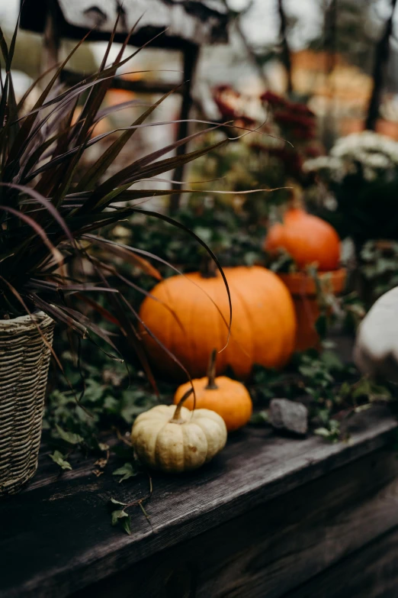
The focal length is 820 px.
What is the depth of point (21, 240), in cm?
74.5
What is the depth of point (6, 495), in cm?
75.8
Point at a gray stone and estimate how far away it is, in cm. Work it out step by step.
Location: (289, 415)
Endpoints: (270, 405), (307, 426)
Size in pixels = √((307 - 270)² + (426 - 405)²) = 43 px
Physical size ≈ 4.7 cm
Depth = focal length × physical size / size in pixels = 820 × 4.7 / 43 = 89.6 cm
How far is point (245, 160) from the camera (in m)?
1.302
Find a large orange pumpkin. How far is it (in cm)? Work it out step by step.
Location: (210, 328)
Endpoints: (141, 327), (293, 316)
Size in pixels = √((293 - 141)² + (327 - 316)²) = 152 px
Physical size ≈ 19.4 cm
Depth = focal length × physical size / size in pixels = 820 × 19.4 / 152 = 104.7 cm
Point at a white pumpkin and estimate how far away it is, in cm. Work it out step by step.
Location: (178, 437)
Endpoints: (132, 440), (226, 434)
Size in pixels = √((226 - 132)² + (440 - 434)²) = 94 px
Physical size ≈ 9.2 cm
Depth = focal length × physical size / size in pixels = 820 × 9.2 / 94 = 80.3 cm
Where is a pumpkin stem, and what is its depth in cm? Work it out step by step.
Location: (212, 372)
Endpoints: (210, 389), (213, 349)
Size in pixels = √((213 - 210)² + (389 - 349)²) = 40 px
Physical size ≈ 4.4 cm
Depth = focal length × physical size / size in pixels = 820 × 4.4 / 40 = 90.2 cm
